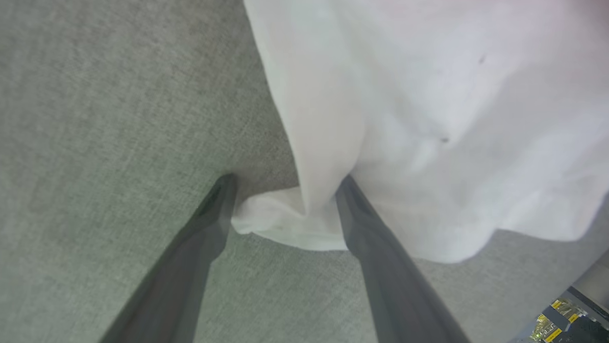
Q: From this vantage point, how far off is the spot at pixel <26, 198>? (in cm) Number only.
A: 7.9
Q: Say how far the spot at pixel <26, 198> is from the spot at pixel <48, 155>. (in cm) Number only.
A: 1.9
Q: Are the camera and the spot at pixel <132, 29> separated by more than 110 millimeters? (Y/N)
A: N
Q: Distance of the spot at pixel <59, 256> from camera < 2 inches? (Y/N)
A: N
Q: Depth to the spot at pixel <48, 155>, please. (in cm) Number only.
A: 7.6
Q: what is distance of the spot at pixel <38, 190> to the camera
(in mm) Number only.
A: 79
